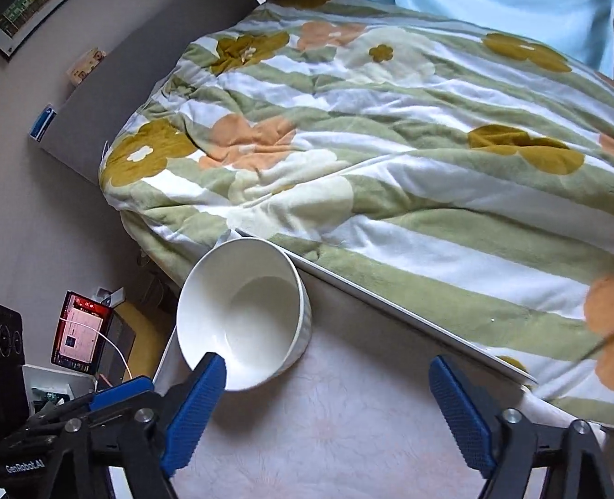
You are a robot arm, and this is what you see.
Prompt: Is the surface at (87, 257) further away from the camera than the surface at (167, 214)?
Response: Yes

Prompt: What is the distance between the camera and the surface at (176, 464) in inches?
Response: 2.3 inches

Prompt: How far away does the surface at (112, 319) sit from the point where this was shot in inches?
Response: 31.6 inches

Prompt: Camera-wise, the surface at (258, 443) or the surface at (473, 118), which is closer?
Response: The surface at (258, 443)

